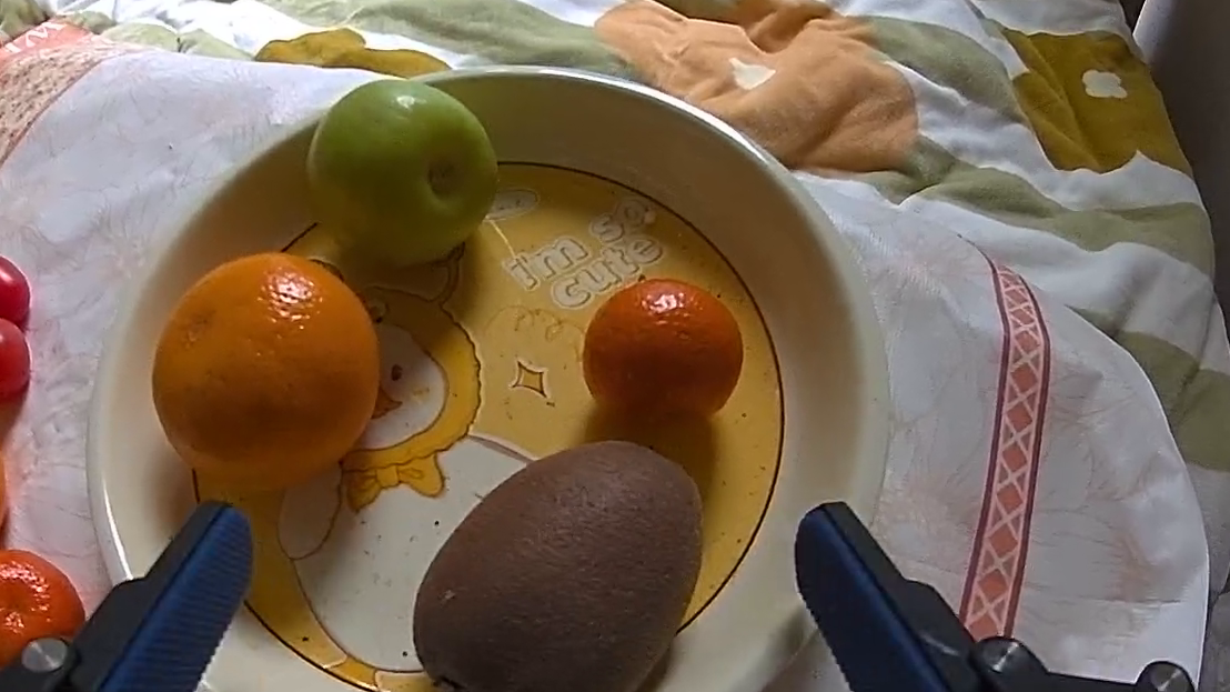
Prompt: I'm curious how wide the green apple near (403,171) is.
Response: 5.3 cm

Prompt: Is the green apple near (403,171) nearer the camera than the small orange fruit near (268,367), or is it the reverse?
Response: the small orange fruit

